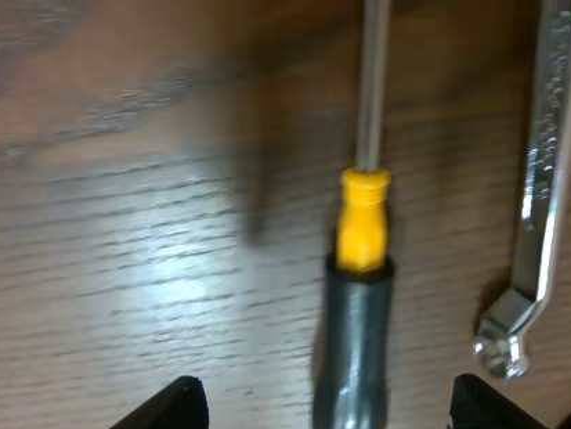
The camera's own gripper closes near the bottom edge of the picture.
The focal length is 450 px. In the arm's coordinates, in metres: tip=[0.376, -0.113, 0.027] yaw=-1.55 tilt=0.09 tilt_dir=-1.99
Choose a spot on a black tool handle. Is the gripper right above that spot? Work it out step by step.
Black tool handle: at (350, 386)
Going straight down, the gripper lands at: (310, 306)
Gap right in the picture ≈ 0.010 m
Gap up in the picture ≈ -0.015 m
Picture right, in the arm's axes = (cos(yaw), sin(yaw)) = (cos(-1.55), sin(-1.55)) = (0.021, -1.000)
Picture up, in the arm's axes = (-sin(yaw), cos(yaw)) = (1.000, 0.021)
Move = gap right * picture right + gap up * picture up = 0.010 * (0.021, -1.000) + (-0.015) * (1.000, 0.021) = (-0.015, -0.010) m
New position = tip + move = (0.376, -0.113) + (-0.015, -0.010) = (0.361, -0.123) m
Length of the move = sqrt((-0.015)^2 + (-0.010)^2) = 0.018 m
Lined up (within 0.02 m)? 0.018 < 0.02, so yes
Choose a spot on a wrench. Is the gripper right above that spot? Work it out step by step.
Wrench: at (556, 40)
Going straight down, the gripper lands at: (310, 306)
Gap right in the picture ≈ 0.050 m
Gap up in the picture ≈ 0.071 m
Picture right, in the arm's axes = (cos(yaw), sin(yaw)) = (cos(-1.55), sin(-1.55)) = (0.021, -1.000)
Picture up, in the arm's axes = (-sin(yaw), cos(yaw)) = (1.000, 0.021)
Move = gap right * picture right + gap up * picture up = 0.050 * (0.021, -1.000) + 0.071 * (1.000, 0.021) = (0.072, -0.049) m
New position = tip + move = (0.376, -0.113) + (0.072, -0.049) = (0.448, -0.162) m
Length of the move = sqrt(0.072^2 + (-0.049)^2) = 0.087 m
Lined up (within 0.02 m)? 0.087 >= 0.02, so no
